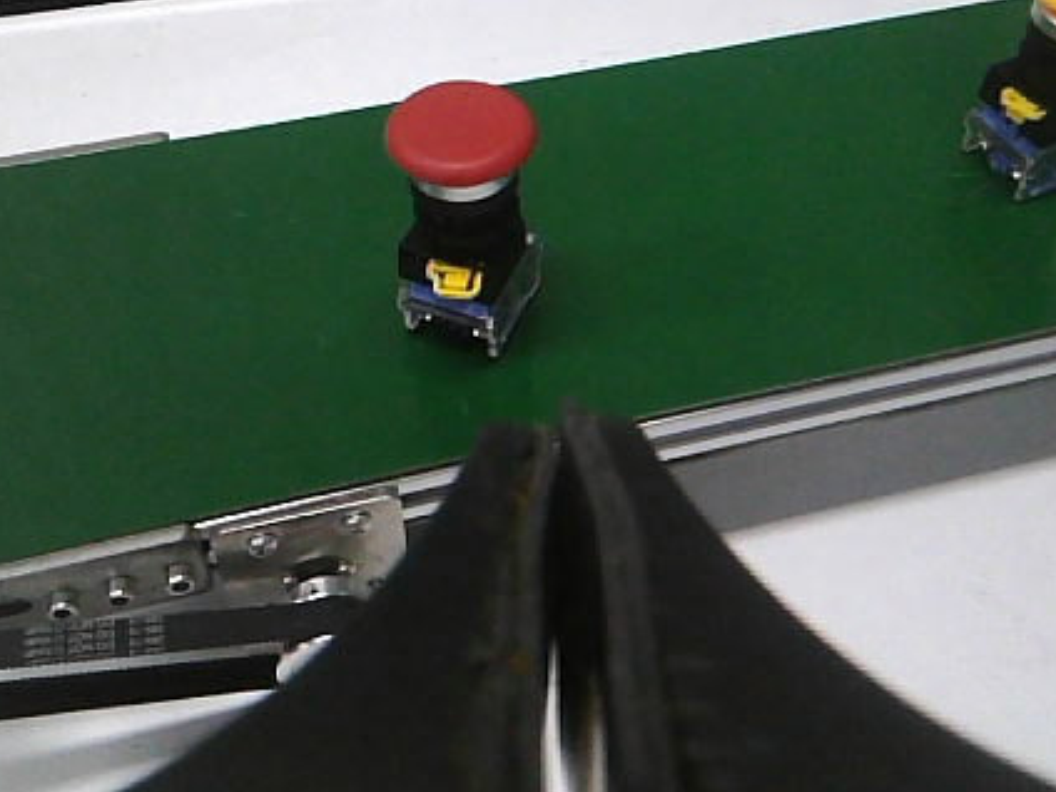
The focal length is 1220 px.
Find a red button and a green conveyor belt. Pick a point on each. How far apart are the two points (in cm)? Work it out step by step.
Red button: pixel (462, 133), depth ≈ 30.5 cm
Green conveyor belt: pixel (163, 339), depth ≈ 35.7 cm
Offset across the image ≈ 10.7 cm
Depth offset = 35.7 − 30.5 = 5.2 cm
Total distance = √(offset across the image² + depth offset²) = √(10.7² + 5.2²) = 11.9 cm
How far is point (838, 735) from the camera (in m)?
0.066
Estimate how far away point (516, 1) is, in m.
0.585
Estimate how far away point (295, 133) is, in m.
0.417
